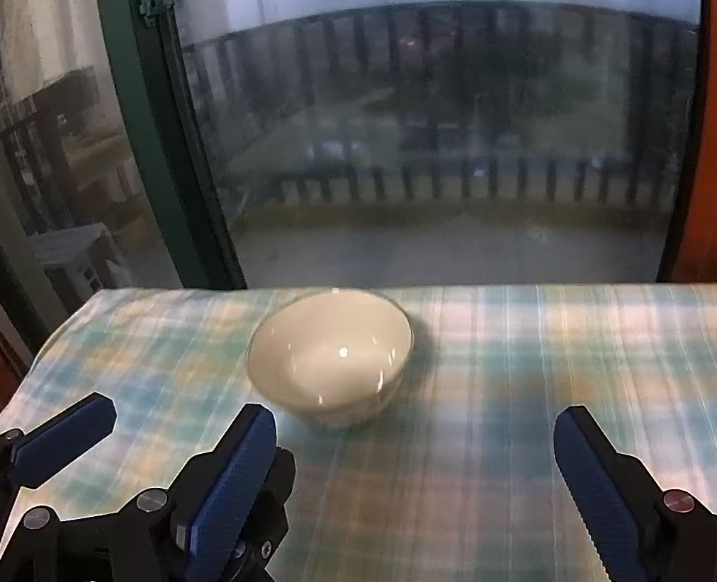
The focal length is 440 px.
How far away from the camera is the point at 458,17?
427 mm

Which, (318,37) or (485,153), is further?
(485,153)

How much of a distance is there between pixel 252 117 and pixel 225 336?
317 millimetres

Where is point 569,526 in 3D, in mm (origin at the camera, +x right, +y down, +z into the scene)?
(135, 157, 233)

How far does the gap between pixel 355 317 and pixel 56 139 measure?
903 millimetres

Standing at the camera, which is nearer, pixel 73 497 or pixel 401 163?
pixel 73 497

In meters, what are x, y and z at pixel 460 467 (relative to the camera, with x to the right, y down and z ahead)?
(0.071, 0.127, 0.288)

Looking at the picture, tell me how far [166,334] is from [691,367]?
539 millimetres

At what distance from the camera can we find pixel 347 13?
45.3 cm

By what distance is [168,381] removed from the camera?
402mm

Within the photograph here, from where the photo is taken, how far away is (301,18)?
1.535 feet

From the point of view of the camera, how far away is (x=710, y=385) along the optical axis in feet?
0.93

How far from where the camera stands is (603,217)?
53.9cm

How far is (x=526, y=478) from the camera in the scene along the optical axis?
270mm

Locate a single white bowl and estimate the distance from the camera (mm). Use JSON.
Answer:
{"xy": [333, 357], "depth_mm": 357}

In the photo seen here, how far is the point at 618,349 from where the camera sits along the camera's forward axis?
34.2 centimetres

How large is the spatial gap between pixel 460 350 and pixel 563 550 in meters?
0.20

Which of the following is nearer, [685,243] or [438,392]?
[438,392]
